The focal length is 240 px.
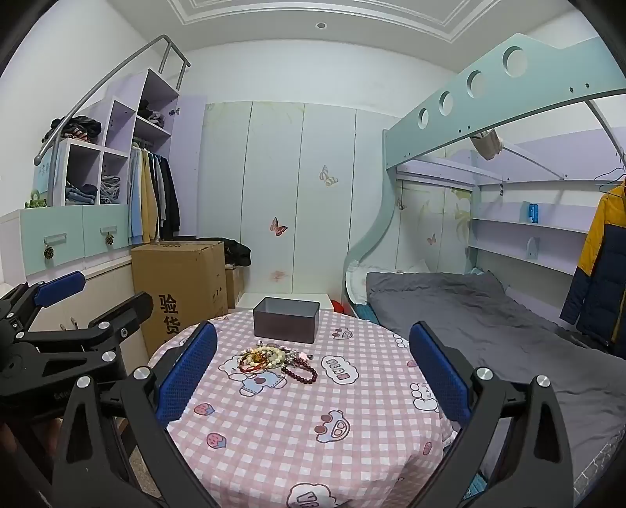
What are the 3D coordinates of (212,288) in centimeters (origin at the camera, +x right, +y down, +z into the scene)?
(-47.8, 16.2, 109.2)

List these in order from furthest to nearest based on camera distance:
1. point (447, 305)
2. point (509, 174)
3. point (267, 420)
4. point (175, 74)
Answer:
point (175, 74)
point (509, 174)
point (447, 305)
point (267, 420)

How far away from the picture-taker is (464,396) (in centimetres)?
5.7

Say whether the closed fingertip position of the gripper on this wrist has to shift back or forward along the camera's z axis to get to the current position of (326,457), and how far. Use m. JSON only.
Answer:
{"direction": "forward", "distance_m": 0.090}

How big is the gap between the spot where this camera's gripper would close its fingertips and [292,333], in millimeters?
415

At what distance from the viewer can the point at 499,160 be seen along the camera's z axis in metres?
1.369

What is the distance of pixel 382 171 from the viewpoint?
1686mm

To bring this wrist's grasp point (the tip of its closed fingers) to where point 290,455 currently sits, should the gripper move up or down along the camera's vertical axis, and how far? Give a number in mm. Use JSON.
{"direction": "down", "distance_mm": 211}

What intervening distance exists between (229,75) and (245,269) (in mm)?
1597

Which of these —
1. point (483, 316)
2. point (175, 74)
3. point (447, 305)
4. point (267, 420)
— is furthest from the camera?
point (175, 74)

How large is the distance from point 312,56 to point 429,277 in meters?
1.963

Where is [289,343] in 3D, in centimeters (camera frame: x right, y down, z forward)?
(-4.9, 19.7, 51.2)

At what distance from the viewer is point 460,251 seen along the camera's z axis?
5.976ft

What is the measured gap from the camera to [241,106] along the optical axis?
60.43 inches

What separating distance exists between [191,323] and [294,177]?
3.834ft

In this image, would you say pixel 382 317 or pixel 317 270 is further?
pixel 317 270

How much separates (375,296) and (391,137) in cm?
108.6

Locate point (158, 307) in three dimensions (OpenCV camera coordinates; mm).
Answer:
(-770, 262, 1019)

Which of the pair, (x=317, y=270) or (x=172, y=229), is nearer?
(x=172, y=229)

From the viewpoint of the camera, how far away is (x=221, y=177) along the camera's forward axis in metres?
1.610

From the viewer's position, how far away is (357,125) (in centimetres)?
162.3

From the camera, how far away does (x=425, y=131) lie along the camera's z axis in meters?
1.031

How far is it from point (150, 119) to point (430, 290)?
2.191 metres

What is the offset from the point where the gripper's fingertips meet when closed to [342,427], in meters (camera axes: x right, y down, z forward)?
(0.042, 0.204, 0.144)

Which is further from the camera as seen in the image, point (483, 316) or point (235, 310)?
point (235, 310)

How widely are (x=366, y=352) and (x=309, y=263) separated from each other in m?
1.303

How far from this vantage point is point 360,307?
56.26 inches
